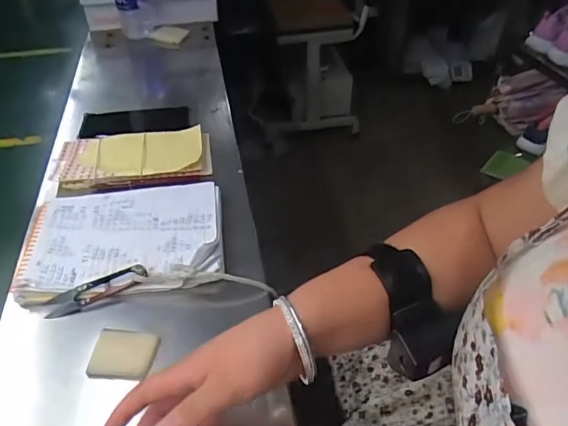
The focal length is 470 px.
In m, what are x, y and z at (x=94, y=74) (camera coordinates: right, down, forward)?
(-0.353, -0.258, 0.867)

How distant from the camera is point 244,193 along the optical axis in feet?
1.94

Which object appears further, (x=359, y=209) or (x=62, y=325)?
(x=359, y=209)

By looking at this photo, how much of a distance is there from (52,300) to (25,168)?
375mm

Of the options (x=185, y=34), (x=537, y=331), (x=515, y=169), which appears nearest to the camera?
(x=537, y=331)

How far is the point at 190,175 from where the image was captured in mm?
618

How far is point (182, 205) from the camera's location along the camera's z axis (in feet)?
1.82

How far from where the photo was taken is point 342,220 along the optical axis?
1715 mm

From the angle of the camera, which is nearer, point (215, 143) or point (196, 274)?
point (196, 274)

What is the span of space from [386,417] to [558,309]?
0.34 m

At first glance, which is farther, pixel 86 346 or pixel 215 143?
pixel 215 143

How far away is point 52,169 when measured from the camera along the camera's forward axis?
642 millimetres

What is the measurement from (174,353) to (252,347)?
19.3 centimetres

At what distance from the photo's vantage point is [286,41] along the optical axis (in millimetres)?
1612

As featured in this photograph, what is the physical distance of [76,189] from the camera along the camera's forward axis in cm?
60.5

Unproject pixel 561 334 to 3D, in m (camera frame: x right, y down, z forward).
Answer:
(0.110, 0.048, 0.184)

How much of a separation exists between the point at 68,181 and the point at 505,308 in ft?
1.80

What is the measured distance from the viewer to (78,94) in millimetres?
848

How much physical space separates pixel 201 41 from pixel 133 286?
625 mm

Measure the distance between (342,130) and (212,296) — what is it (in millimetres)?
1436

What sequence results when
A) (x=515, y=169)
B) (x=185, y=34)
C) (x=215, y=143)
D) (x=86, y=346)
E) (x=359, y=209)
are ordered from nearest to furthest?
1. (x=86, y=346)
2. (x=215, y=143)
3. (x=185, y=34)
4. (x=515, y=169)
5. (x=359, y=209)

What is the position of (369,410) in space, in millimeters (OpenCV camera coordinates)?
(91, 209, 492)

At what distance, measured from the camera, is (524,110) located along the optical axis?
128.2 centimetres
